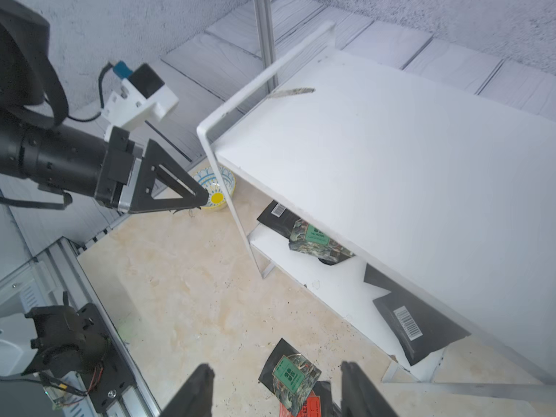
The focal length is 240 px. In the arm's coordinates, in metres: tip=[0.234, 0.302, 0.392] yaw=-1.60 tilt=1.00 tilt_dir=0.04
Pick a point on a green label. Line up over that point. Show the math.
Green label: at (287, 373)
Spot straight below the gripper: (303, 381)
Offset right in the picture ≈ -0.027 m
Offset up in the picture ≈ 0.011 m
Picture right, in the arm's axes = (cos(yaw), sin(yaw)) = (cos(-1.60), sin(-1.60)) = (-0.029, -1.000)
Picture up, in the arm's axes = (-sin(yaw), cos(yaw)) = (1.000, -0.029)
Move = offset right · picture right + offset up · picture up = -0.027 · (-0.029, -1.000) + 0.011 · (1.000, -0.029) = (0.012, 0.027) m
Target = tip + move = (0.234, 0.302) + (0.012, 0.027) = (0.246, 0.329) m
Length of the move = √(0.012² + 0.027²) = 0.030 m
Lined up to begin with (within 0.02 m)? 0.030 ≥ 0.02, so no
